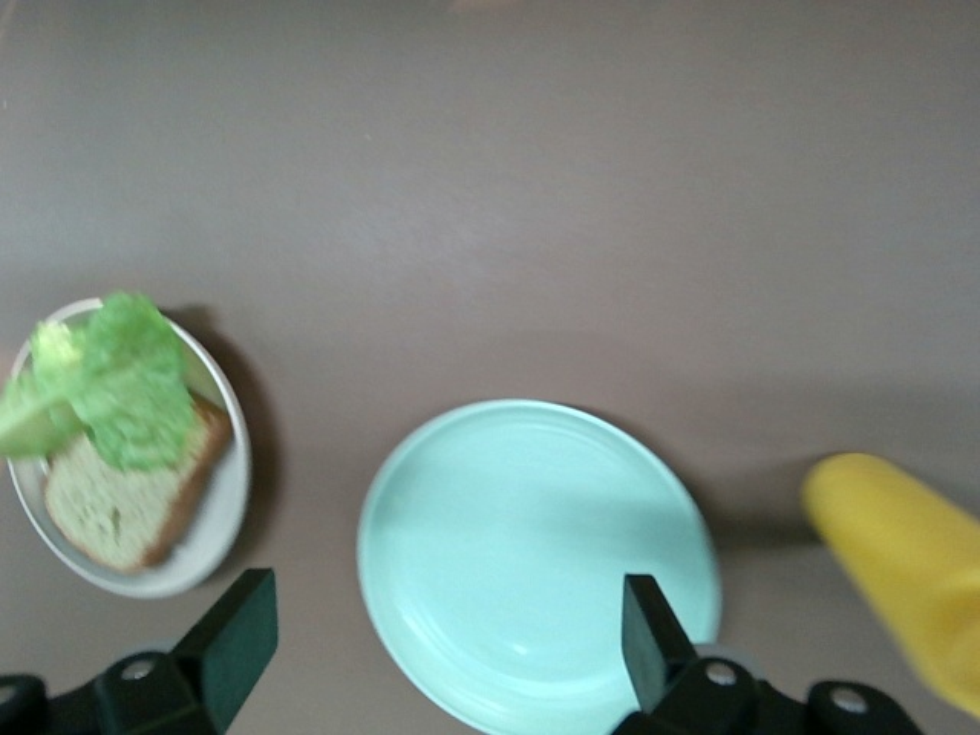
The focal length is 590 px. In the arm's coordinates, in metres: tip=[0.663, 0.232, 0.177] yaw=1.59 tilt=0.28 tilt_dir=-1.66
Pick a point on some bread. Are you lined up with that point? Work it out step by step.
Bread: pixel (124, 519)
Going straight down, the gripper lands at: (554, 452)
Offset right in the image ≈ -0.290 m
Offset up in the image ≈ -0.057 m
Image right, in the arm's axes = (cos(yaw), sin(yaw)) = (cos(1.59), sin(1.59)) = (-0.019, 1.000)
Image up, in the arm's axes = (-sin(yaw), cos(yaw)) = (-1.000, -0.019)
Move = offset right × image right + offset up × image up = -0.290 × (-0.019, 1.000) + (-0.057) × (-1.000, -0.019) = (0.063, -0.289) m
Target = tip + move = (0.663, 0.232) + (0.063, -0.289) = (0.726, -0.057) m
Distance to move = √(0.063² + (-0.289)²) = 0.296 m
Lined up (within 0.02 m)? 0.296 ≥ 0.02, so no
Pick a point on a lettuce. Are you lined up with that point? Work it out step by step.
Lettuce: pixel (103, 378)
Going straight down, the gripper lands at: (554, 452)
Offset right in the image ≈ -0.274 m
Offset up in the image ≈ 0.040 m
Image right, in the arm's axes = (cos(yaw), sin(yaw)) = (cos(1.59), sin(1.59)) = (-0.019, 1.000)
Image up, in the arm's axes = (-sin(yaw), cos(yaw)) = (-1.000, -0.019)
Move = offset right × image right + offset up × image up = -0.274 × (-0.019, 1.000) + 0.040 × (-1.000, -0.019) = (-0.035, -0.275) m
Target = tip + move = (0.663, 0.232) + (-0.035, -0.275) = (0.628, -0.043) m
Distance to move = √((-0.035)² + (-0.275)²) = 0.277 m
Lined up (within 0.02 m)? 0.277 ≥ 0.02, so no
